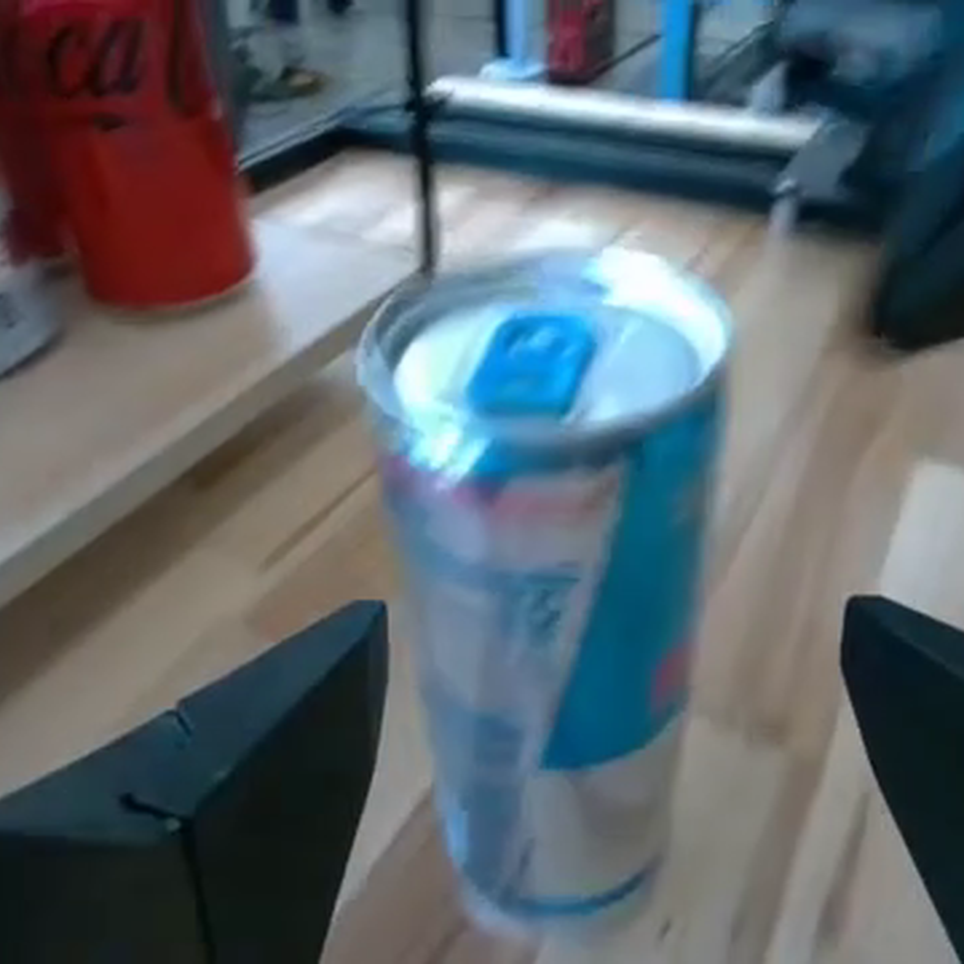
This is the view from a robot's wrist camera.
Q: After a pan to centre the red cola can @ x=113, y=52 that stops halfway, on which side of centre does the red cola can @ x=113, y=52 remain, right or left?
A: left
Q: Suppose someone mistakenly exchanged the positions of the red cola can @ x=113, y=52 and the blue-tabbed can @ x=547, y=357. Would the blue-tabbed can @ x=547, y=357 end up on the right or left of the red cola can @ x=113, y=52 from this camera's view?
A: left
